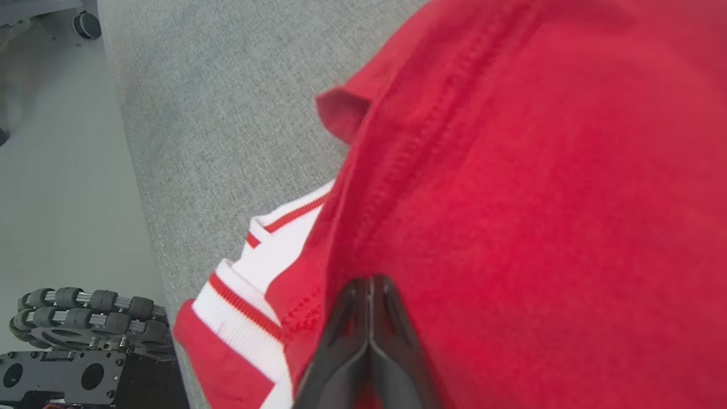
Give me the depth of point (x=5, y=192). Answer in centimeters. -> Approximately 78.0 cm.
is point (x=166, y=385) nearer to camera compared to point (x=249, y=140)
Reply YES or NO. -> NO.
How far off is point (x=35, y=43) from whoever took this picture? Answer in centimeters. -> Approximately 111.9 cm.
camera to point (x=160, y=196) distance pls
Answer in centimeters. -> Approximately 18.2 cm.
